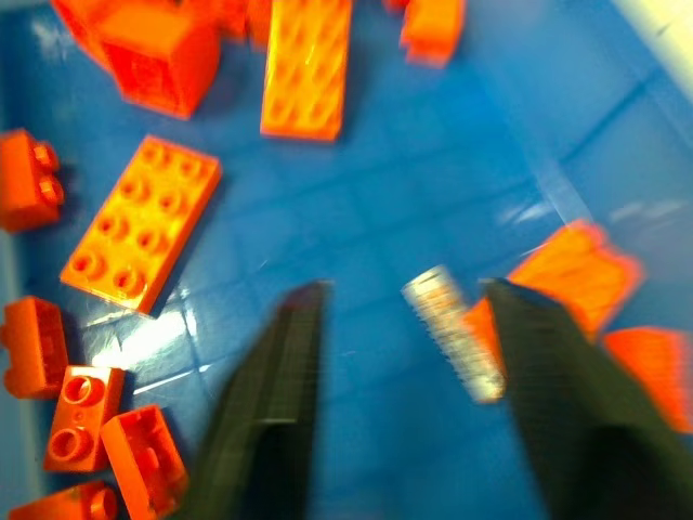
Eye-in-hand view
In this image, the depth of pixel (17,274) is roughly 15.1 cm.
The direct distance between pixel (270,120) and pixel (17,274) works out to 11.0 cm.
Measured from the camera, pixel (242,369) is 7.2 cm away.
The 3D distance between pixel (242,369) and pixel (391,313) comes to 9.4 cm.
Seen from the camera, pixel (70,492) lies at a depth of 11.9 cm.
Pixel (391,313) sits 15.8 cm from the camera.
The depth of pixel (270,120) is 17.6 cm.
